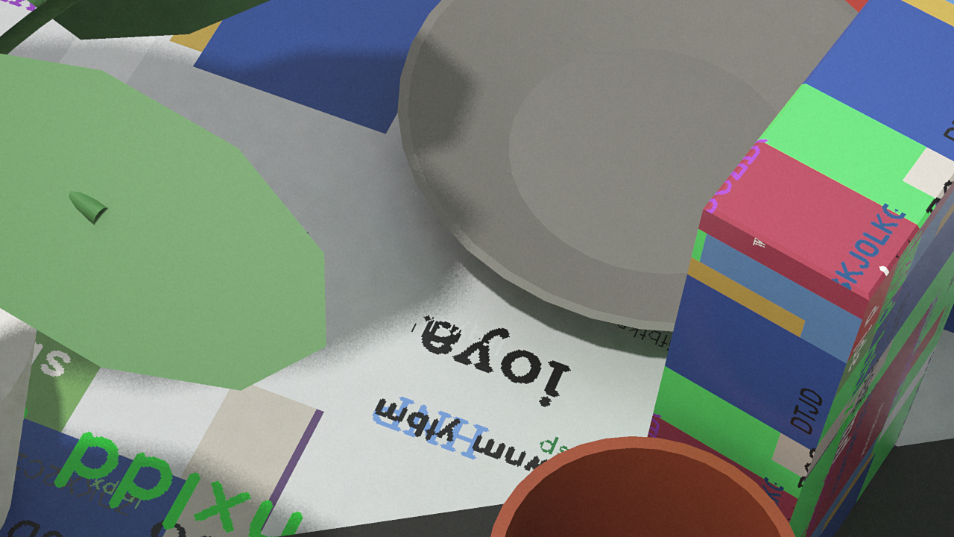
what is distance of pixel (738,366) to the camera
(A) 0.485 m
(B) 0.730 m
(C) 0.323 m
(A)
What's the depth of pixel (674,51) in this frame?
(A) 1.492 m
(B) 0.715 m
(B)
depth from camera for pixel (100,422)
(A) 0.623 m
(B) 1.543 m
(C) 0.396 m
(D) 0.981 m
(A)
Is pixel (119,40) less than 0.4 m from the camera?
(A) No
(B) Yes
(A)
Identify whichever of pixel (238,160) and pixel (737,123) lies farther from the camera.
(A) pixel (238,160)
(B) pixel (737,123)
(B)
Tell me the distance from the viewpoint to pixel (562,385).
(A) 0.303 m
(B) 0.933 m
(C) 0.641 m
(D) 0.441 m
(C)
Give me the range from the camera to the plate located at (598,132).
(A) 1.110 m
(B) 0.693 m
(B)
